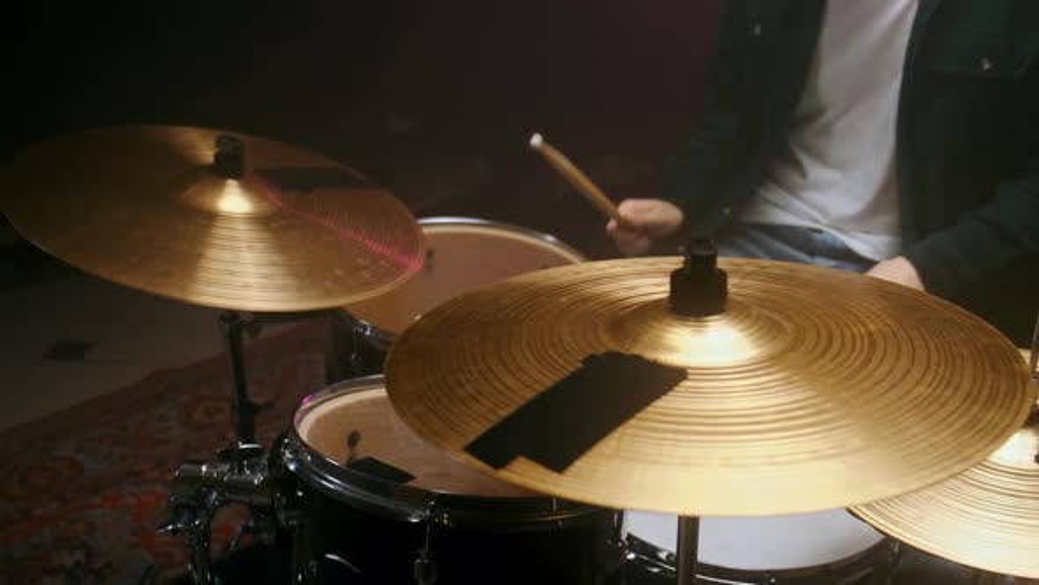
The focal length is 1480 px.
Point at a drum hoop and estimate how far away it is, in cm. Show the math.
Position in the image: (407, 494)
Edges: (284, 444), (590, 515)
Span in pixels = sqrt((590 - 284)**2 + (515 - 444)**2) = 314 px
True span ~ 31.6 cm
Depth = focal length * true span / span in pixels = 1480 * 31.6 / 314 = 148.9 cm
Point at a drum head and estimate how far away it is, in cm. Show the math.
Position in the image: (765, 538)
Edges: (627, 533), (883, 540)
Span in pixels = sqrt((883 - 627)**2 + (540 - 533)**2) = 256 px
True span ~ 28.1 cm
Depth = focal length * true span / span in pixels = 1480 * 28.1 / 256 = 162.5 cm
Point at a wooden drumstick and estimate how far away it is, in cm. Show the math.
Position in the image: (576, 178)
Edges: (532, 136), (627, 224)
Span in pixels = sqrt((627 - 532)**2 + (224 - 136)**2) = 129 px
True span ~ 15.1 cm
Depth = focal length * true span / span in pixels = 1480 * 15.1 / 129 = 173.2 cm
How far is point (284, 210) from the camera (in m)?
1.75
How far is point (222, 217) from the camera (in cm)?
170.7
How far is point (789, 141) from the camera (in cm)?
216.7
